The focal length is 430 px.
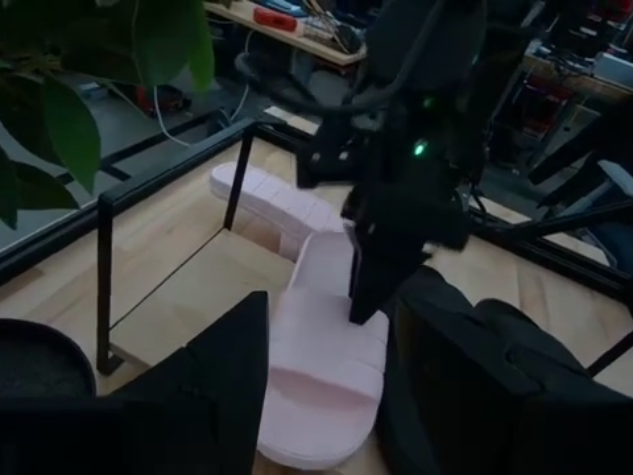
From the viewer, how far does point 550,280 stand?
2.384 ft

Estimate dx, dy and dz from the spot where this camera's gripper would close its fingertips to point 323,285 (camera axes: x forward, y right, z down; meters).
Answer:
(0.303, 0.002, 0.026)

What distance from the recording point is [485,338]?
79 millimetres

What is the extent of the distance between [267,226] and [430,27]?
37.6cm

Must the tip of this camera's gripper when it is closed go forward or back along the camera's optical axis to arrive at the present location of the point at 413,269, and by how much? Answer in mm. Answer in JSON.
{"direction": "forward", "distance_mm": 196}

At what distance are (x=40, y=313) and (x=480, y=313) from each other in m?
0.425

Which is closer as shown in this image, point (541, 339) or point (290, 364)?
point (290, 364)

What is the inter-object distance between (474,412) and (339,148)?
251 millimetres

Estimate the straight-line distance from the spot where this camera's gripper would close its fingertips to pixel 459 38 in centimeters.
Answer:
19.5

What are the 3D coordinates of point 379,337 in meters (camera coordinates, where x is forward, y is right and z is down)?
(0.350, 0.050, 0.081)

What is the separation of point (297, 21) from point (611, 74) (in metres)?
1.525

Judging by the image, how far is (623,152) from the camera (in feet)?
6.288

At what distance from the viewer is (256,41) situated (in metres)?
2.353

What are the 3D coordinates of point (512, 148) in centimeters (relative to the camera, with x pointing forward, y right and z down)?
(311.7, 139.5, -63.5)

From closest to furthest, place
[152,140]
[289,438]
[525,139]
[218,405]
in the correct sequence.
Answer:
[218,405]
[289,438]
[152,140]
[525,139]

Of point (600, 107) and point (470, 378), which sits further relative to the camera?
point (600, 107)

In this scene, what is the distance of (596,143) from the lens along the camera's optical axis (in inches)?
80.29

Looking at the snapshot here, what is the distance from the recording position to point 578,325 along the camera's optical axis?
644 millimetres

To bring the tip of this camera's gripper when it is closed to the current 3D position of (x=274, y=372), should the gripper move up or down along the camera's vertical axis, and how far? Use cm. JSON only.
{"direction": "down", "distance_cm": 7.7}

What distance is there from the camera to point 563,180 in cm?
235.4

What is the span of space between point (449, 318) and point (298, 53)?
2602 millimetres

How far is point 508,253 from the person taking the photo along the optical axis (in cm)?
75.3

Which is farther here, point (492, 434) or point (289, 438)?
point (289, 438)

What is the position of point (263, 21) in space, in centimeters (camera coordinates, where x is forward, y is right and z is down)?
(202.2, -25.6, -102.7)

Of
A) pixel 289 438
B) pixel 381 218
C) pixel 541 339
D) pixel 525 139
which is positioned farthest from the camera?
pixel 525 139

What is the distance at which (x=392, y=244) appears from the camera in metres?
0.296

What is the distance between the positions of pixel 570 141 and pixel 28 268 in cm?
239.4
